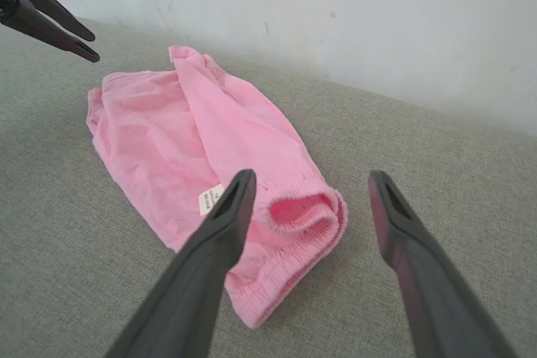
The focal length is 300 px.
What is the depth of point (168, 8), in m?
0.565
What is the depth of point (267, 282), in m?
0.186
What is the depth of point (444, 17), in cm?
38.0
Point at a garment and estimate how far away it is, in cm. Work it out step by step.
Position in the image: (183, 135)
Edge pixels: (153, 230), (276, 107)
Apparent size = √((276 − 153)² + (230 − 107)²) = 174 px
Real size ≈ 15.8 cm
Depth = focal length × real size / apparent size = 300 × 15.8 / 174 = 27.2 cm
